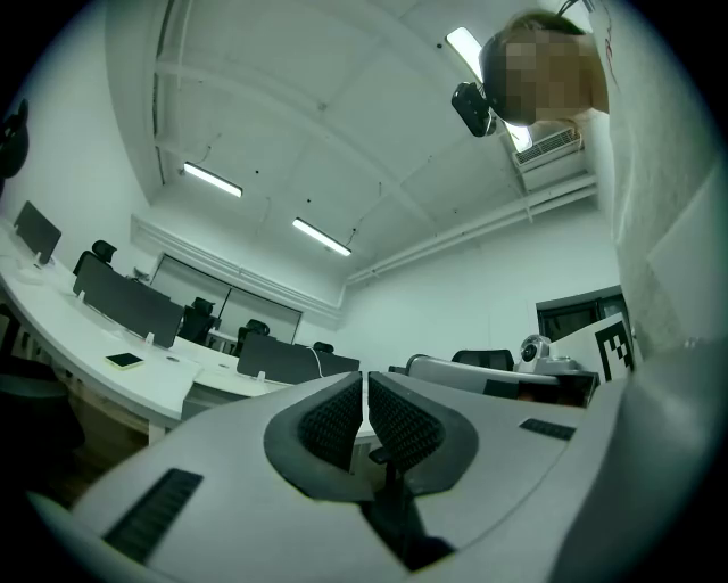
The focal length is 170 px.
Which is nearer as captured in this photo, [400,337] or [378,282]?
[400,337]

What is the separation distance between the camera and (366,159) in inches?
78.47

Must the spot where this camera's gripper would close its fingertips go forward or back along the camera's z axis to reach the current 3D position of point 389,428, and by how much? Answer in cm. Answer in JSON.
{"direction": "back", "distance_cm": 3.5}

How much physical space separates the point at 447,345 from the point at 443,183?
7.688 ft

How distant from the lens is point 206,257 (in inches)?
107.64

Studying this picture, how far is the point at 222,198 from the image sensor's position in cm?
284.2

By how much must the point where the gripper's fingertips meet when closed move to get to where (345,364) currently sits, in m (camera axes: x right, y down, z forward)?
(-0.130, 0.478, 1.035)

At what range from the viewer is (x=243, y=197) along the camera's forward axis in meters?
2.845

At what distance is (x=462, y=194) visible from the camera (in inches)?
87.55

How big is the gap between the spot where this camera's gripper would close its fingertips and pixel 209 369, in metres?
1.017

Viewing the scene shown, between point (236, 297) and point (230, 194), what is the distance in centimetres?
226.0

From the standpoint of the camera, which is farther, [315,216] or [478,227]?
[315,216]

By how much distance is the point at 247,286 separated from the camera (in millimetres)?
3381

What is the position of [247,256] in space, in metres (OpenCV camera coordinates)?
(-2.496, -0.710, 3.286)

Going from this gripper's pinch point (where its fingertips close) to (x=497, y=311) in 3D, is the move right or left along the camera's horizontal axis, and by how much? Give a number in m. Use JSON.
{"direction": "right", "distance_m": 1.690}

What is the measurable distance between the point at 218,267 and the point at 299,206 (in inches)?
83.31

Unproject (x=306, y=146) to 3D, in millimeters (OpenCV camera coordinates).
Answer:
(-819, -2096, 2015)

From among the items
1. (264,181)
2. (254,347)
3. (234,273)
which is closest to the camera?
(254,347)

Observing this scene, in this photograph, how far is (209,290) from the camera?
10.092 ft

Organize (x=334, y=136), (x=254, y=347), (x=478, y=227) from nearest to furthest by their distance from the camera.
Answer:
(x=254, y=347)
(x=334, y=136)
(x=478, y=227)

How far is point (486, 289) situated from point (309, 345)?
377.5 cm

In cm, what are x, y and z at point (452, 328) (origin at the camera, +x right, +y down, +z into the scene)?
(125.3, 54.8, 221.3)

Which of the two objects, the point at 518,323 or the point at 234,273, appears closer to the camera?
the point at 518,323

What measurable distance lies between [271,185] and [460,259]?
3560mm

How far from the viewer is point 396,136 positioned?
1.745 m

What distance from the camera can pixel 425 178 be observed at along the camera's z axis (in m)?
2.168

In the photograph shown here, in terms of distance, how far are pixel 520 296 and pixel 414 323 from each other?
5.219ft
